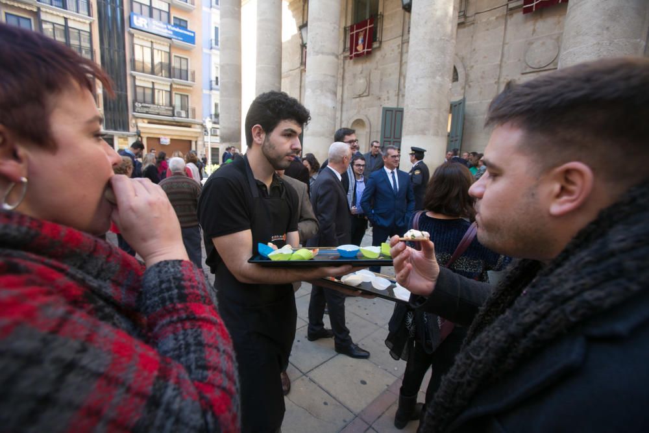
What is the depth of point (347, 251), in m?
1.64
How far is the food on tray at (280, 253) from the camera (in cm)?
155.8
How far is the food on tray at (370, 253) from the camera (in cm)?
163.5
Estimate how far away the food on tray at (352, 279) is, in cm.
192.1
